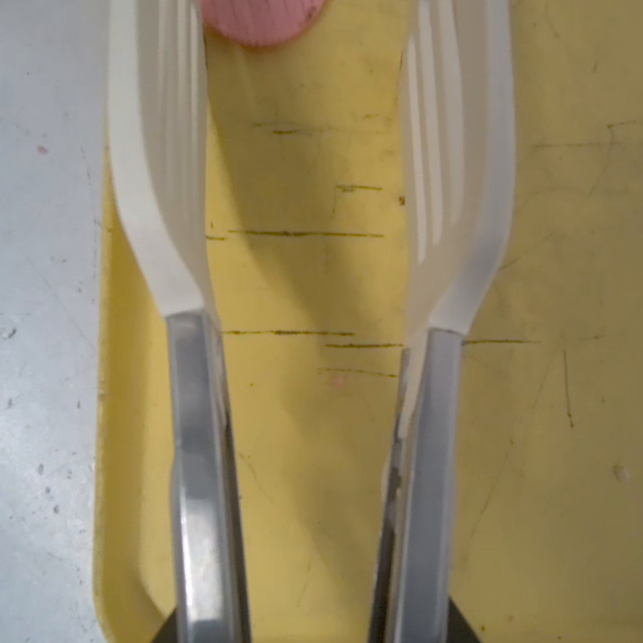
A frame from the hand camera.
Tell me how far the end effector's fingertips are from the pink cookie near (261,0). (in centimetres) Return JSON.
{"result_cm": 15}
